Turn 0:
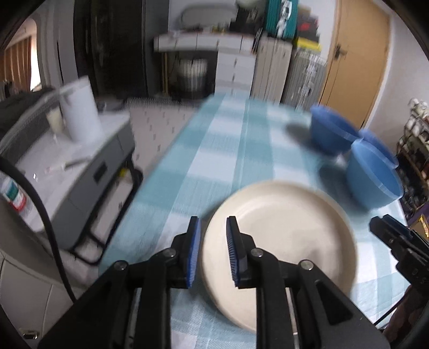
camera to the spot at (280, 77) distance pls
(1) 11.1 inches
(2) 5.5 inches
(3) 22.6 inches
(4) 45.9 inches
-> (4)
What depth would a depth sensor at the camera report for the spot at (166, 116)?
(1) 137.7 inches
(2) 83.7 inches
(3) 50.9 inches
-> (3)
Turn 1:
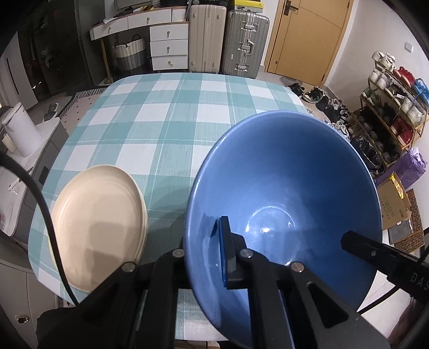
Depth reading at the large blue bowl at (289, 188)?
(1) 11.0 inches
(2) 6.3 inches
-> (2)
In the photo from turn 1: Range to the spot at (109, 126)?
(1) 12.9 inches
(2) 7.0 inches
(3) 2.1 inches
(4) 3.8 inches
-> (1)
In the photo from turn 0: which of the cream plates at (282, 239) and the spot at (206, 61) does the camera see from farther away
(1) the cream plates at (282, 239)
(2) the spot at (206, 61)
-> (2)
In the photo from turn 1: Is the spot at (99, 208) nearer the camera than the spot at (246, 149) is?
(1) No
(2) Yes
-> (1)
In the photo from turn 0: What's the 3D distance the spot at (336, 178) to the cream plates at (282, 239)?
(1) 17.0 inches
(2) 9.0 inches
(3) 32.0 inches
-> (2)
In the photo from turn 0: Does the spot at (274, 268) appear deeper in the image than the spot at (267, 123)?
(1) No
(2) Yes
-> (1)
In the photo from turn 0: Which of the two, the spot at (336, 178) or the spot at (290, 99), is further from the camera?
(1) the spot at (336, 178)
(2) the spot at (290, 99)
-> (2)
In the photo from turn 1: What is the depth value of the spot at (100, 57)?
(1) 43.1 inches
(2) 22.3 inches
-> (1)
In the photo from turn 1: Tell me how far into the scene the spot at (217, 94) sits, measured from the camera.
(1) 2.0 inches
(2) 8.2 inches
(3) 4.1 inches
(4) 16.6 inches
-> (4)
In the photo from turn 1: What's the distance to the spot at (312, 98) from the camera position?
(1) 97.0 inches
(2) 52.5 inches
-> (2)
